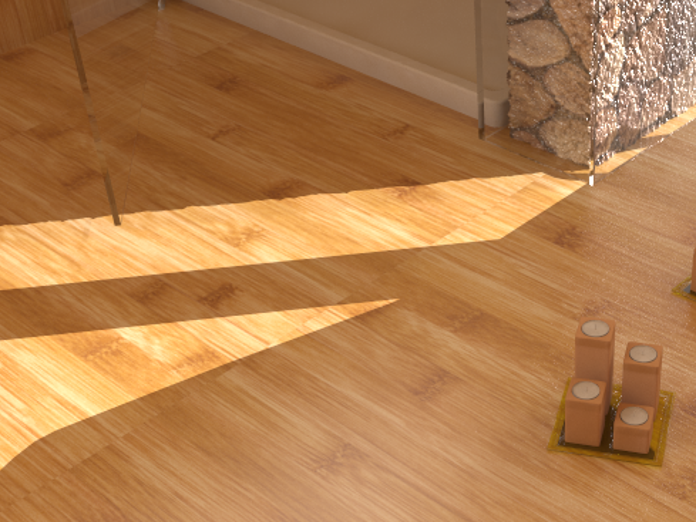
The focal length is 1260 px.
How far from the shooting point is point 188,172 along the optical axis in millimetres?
2183

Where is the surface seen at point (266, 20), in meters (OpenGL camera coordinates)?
(-0.16, 0.49, -2.61)

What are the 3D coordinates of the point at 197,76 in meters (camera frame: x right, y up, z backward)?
(-0.29, 0.36, -2.49)

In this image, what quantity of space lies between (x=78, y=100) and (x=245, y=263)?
27.2 inches

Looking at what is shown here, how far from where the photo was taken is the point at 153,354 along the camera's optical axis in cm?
177

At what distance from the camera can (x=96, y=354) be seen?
1.78m

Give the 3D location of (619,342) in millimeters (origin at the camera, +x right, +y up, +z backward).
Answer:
(371, -110, -1698)

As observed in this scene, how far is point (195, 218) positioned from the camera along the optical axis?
2061 mm

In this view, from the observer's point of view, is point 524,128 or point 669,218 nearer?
point 669,218

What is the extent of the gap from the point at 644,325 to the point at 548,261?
205 millimetres

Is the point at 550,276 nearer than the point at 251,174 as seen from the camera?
Yes

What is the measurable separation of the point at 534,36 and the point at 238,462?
33.4 inches

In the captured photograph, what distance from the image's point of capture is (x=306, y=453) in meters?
1.58

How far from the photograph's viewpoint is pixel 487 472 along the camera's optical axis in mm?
1515

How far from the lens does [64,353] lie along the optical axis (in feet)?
5.88

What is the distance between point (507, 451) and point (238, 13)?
1419 millimetres

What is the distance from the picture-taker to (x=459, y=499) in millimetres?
1483

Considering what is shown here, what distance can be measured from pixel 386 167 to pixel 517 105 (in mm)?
243

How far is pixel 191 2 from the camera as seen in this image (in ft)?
9.15

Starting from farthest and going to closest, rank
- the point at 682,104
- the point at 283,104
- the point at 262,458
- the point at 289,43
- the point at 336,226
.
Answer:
the point at 289,43, the point at 283,104, the point at 682,104, the point at 336,226, the point at 262,458

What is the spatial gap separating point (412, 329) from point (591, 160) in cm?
47

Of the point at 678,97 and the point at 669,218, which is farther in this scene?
the point at 678,97

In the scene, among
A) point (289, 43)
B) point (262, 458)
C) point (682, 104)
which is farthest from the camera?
point (289, 43)
